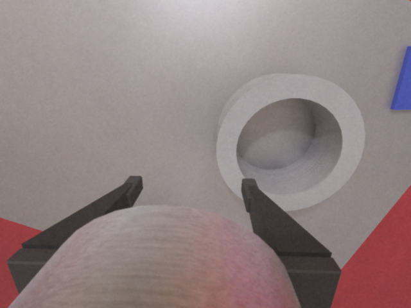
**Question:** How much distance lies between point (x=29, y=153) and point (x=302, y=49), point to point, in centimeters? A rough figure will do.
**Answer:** 28 cm

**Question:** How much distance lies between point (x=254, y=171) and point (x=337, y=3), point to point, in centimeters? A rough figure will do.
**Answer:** 15 cm

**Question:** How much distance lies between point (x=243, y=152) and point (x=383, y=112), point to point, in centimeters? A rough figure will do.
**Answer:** 13 cm

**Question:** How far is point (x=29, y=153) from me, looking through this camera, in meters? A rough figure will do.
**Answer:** 0.23 m

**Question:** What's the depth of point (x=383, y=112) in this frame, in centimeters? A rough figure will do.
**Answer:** 20 cm

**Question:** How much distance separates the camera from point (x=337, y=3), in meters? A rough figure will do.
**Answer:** 0.17 m

